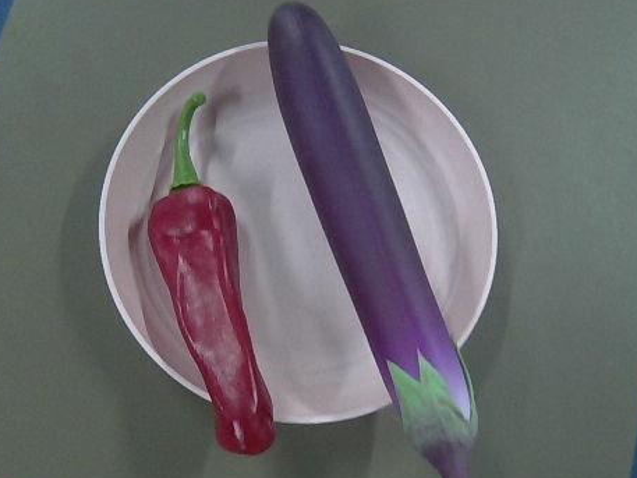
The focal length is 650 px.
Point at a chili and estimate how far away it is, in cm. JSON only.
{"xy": [209, 318], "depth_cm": 30.1}
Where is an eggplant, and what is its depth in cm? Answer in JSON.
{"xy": [365, 248], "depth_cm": 29.4}
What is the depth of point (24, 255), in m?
0.33
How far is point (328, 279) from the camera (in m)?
0.35
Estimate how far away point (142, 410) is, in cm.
33.0
